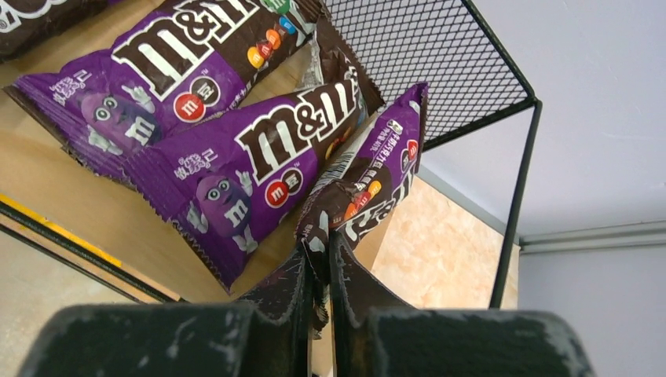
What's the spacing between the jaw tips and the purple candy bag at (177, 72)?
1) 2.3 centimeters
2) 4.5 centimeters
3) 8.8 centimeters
3
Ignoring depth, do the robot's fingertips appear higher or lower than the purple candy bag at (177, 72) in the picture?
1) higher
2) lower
2
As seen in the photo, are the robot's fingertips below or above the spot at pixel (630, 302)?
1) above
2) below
1
